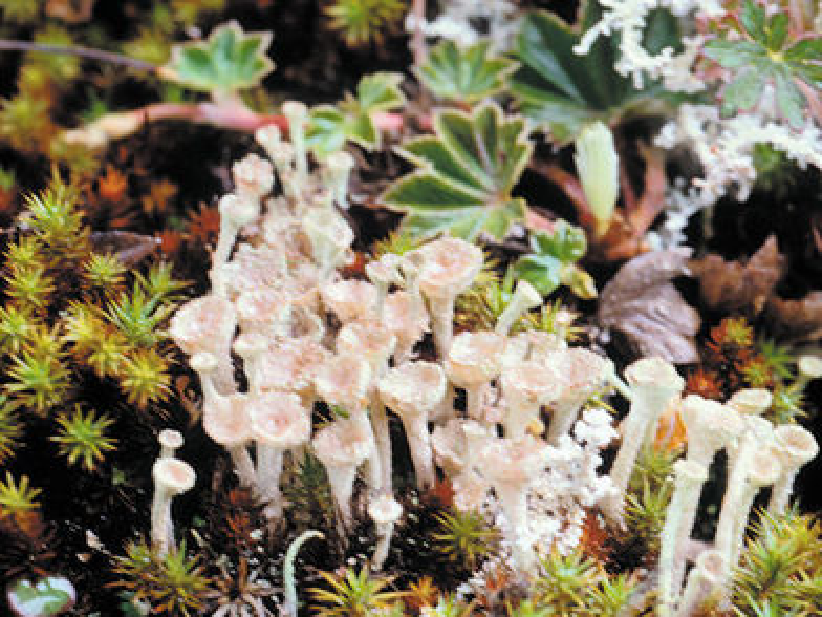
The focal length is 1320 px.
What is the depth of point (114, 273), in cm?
13.2
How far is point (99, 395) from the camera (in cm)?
12.6
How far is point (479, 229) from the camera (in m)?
0.142
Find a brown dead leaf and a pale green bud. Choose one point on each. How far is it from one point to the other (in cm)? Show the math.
Brown dead leaf: pixel (653, 307), depth ≈ 14.1 cm
Pale green bud: pixel (598, 171), depth ≈ 14.1 cm
Difference across the image ≈ 1.6 cm
Depth difference = 14.1 − 14.1 = 0.0 cm
Straight-line distance = √(difference across the image² + depth difference²) = √(1.6² + 0.0²) = 1.6 cm
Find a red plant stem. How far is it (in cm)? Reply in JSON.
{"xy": [200, 114], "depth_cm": 15.7}
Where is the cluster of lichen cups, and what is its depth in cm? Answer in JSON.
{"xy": [443, 393], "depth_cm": 11.9}
